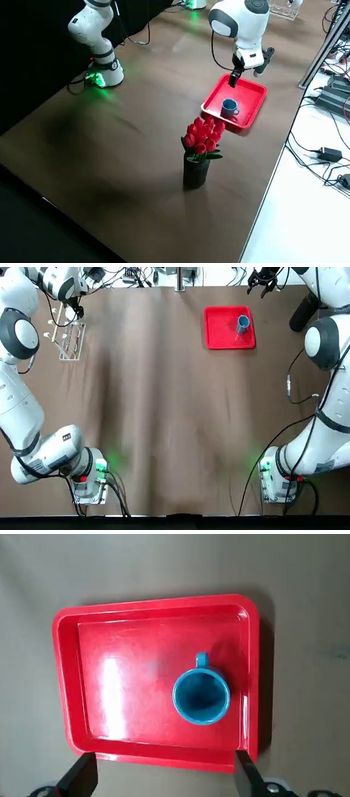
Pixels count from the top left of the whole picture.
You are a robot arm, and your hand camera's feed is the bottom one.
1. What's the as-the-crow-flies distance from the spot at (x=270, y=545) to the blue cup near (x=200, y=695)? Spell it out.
Nine inches.
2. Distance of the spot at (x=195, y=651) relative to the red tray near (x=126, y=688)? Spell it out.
Six inches.
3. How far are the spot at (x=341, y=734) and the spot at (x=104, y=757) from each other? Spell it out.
Fifteen inches.
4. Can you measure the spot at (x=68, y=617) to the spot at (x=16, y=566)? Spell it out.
Six inches.
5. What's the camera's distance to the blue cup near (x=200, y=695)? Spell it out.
Fifteen inches.
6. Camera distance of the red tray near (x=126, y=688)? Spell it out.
Sixteen inches.
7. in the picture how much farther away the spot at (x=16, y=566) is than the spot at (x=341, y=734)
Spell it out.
Four inches.
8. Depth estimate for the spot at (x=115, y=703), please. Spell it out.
Seventeen inches.
